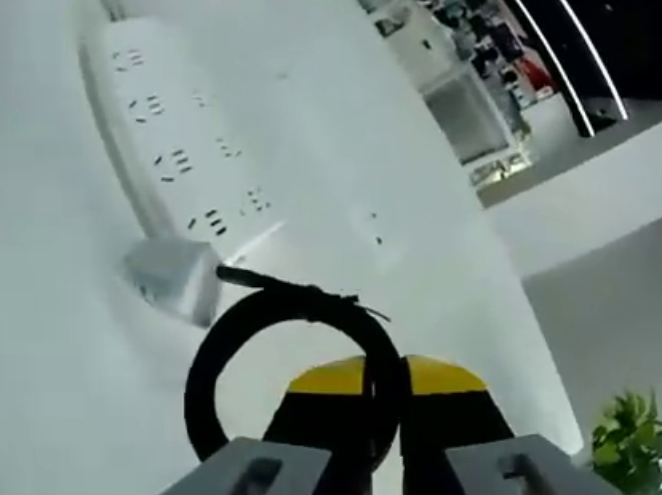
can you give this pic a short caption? gripper with cable beside power strip
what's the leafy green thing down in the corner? it's a plant, only partly in view.
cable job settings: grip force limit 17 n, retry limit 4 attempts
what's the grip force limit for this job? the grip force limit is 17 n.
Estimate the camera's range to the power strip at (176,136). 20.0 cm.
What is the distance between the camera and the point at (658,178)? 154.0 cm.
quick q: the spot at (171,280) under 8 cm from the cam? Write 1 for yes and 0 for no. 0
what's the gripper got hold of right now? a coiled black cable
